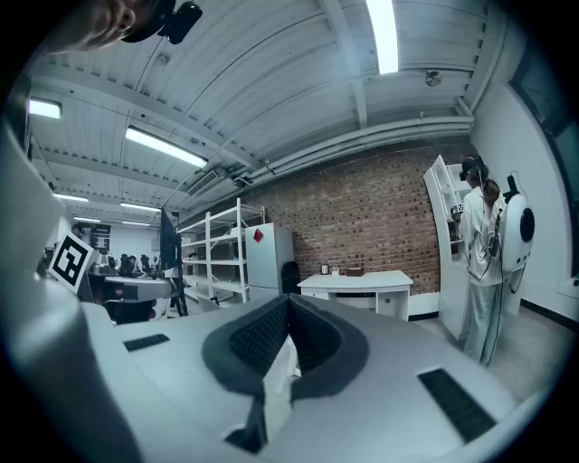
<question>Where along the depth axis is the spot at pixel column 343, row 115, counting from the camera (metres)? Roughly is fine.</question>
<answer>1.51 metres</answer>
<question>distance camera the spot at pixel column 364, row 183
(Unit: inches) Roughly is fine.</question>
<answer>69 inches</answer>
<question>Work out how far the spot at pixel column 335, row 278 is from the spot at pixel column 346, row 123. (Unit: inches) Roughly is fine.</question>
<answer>87 inches</answer>
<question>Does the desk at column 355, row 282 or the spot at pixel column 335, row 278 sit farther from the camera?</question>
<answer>the spot at pixel column 335, row 278</answer>
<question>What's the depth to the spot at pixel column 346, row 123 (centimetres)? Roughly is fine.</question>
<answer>164 centimetres</answer>
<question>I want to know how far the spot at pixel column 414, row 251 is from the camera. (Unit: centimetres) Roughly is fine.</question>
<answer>136 centimetres</answer>
